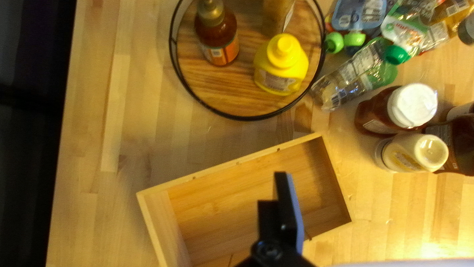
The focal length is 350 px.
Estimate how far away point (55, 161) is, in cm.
81.3
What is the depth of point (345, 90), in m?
0.541
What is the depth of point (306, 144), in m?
0.560
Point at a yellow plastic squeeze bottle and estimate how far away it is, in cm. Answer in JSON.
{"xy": [281, 61], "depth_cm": 41.1}
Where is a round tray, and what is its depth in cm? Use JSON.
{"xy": [221, 86], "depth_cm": 55.2}
